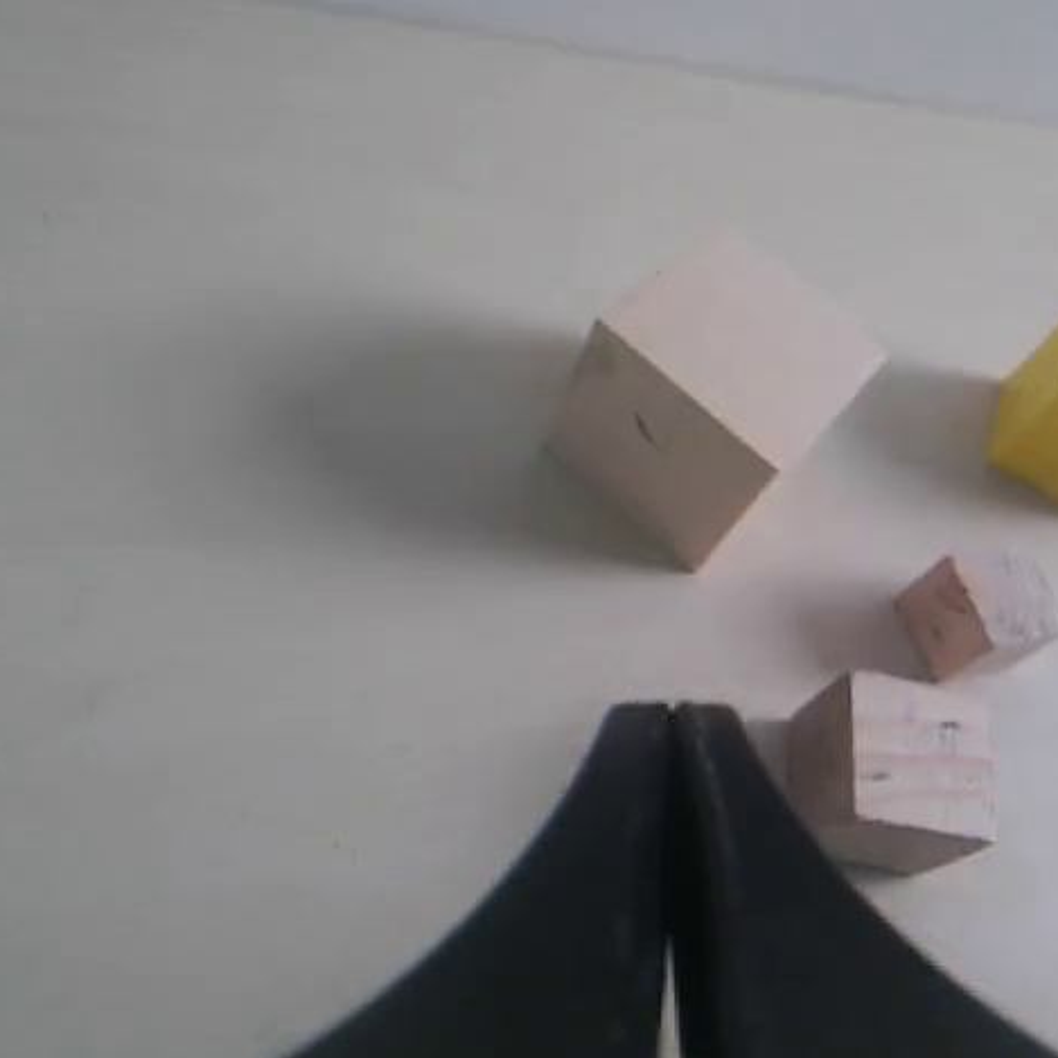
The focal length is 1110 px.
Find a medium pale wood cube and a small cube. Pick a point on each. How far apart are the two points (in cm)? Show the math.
Medium pale wood cube: pixel (711, 377), depth ≈ 37.1 cm
Small cube: pixel (977, 610), depth ≈ 39.7 cm
Gap across the image ≈ 12.5 cm
Depth gap = 39.7 − 37.1 = 2.6 cm
Straight-line distance = √(gap across the image² + depth gap²) = √(12.5² + 2.6²) = 12.8 cm
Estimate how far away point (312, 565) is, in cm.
37.2
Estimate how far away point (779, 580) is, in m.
0.431
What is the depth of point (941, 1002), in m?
0.067
